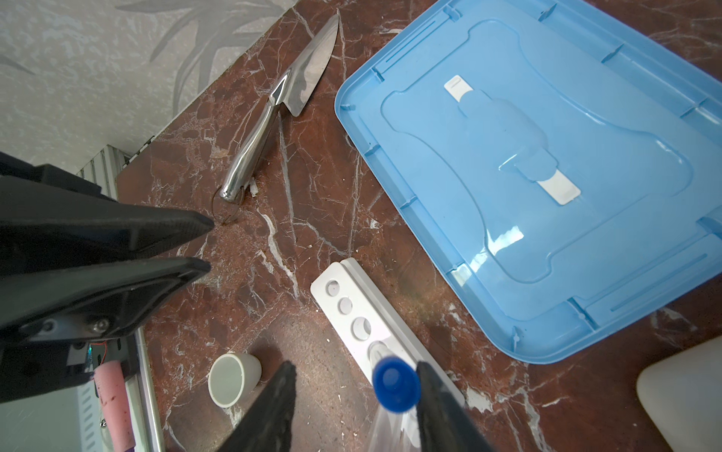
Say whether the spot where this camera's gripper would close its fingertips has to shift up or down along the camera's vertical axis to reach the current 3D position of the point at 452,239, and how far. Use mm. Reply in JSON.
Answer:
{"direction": "up", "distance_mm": 40}

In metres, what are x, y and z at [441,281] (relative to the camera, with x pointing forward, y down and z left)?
(0.242, 0.048, -0.086)

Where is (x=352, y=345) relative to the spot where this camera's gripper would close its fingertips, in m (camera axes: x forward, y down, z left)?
(0.114, 0.040, -0.002)

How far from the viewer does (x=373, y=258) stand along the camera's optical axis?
0.269 m

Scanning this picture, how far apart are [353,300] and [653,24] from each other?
361 millimetres

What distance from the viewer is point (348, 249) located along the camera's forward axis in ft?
0.924

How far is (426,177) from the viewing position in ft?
0.870

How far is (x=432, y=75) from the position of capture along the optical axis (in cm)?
29.1

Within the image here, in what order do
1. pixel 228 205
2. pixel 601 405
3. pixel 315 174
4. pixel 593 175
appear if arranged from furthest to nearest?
1. pixel 228 205
2. pixel 315 174
3. pixel 593 175
4. pixel 601 405

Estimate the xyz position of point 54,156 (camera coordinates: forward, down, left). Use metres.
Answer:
(0.480, -0.126, 0.561)

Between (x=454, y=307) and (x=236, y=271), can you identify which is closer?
(x=454, y=307)

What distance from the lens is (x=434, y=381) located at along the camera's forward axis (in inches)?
3.14

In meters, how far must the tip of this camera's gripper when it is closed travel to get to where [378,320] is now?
0.115

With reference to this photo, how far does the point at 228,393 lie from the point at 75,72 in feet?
1.730

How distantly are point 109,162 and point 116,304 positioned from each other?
523 millimetres

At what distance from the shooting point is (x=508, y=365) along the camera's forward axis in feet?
0.690

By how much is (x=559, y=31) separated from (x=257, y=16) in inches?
18.83

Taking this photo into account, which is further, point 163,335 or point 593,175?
point 163,335

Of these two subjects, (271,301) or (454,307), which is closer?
(454,307)

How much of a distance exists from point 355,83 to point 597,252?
0.295 metres

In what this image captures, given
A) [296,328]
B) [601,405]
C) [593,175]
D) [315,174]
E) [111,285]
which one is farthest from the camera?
[315,174]

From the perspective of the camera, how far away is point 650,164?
0.675ft

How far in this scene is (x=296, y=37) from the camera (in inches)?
15.53

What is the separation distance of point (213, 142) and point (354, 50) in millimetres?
249

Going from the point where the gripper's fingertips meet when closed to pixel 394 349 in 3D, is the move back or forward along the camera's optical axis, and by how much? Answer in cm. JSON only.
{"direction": "forward", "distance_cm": 10.3}

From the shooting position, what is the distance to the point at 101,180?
0.483 meters

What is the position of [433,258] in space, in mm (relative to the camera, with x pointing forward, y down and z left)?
(240, 28, -77)
